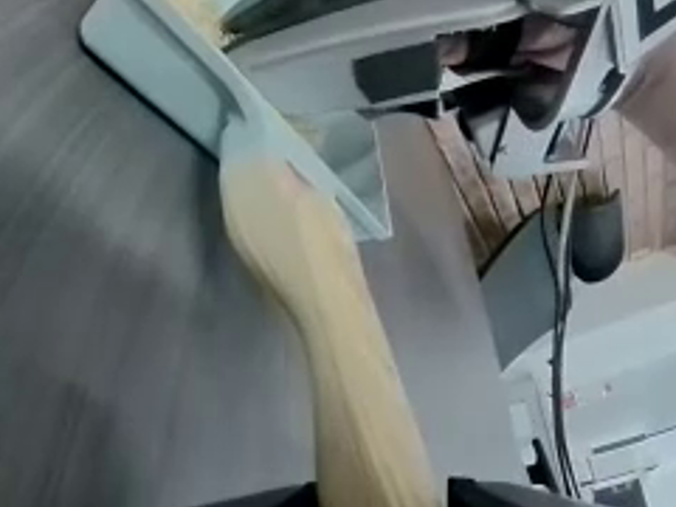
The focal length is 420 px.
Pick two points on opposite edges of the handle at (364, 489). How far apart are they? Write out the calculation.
Real size ≈ 2.4 cm
Opposite edges: (321, 503), (429, 470)
Size in pixels = sqrt((429 - 321)^2 + (503 - 470)^2) = 113 px
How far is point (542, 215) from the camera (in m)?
0.916
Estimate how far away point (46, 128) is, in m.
0.090
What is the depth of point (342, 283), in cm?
10.6
